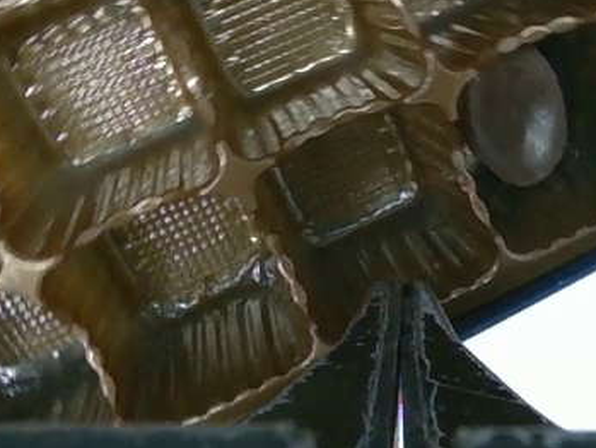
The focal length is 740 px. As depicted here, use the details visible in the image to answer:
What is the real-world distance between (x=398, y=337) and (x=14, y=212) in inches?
2.83

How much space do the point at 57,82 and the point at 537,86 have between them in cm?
9.2

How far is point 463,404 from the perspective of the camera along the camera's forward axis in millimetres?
83

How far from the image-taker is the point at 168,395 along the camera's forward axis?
146 millimetres

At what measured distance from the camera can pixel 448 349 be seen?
0.333 ft

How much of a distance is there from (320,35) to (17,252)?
0.216ft

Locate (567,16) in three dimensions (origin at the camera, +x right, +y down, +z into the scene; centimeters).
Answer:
(5.0, -3.9, 13.0)

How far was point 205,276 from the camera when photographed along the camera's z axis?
0.15m

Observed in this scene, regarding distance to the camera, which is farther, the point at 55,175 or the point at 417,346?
the point at 55,175

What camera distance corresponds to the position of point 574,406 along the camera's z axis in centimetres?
22.9

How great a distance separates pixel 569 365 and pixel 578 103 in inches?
4.22

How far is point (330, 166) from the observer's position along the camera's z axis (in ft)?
0.49

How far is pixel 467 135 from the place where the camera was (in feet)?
0.49

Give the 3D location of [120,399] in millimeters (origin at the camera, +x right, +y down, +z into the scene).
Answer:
(-32, 32, 143)

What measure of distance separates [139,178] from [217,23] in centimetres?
3.2

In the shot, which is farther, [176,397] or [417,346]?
[176,397]

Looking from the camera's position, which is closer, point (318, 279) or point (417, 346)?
point (417, 346)

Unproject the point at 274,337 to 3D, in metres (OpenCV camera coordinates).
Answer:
(-0.004, 0.022, 0.144)

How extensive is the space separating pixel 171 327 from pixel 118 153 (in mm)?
36

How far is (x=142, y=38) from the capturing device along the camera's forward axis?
14.0cm

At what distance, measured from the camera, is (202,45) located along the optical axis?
5.53 inches
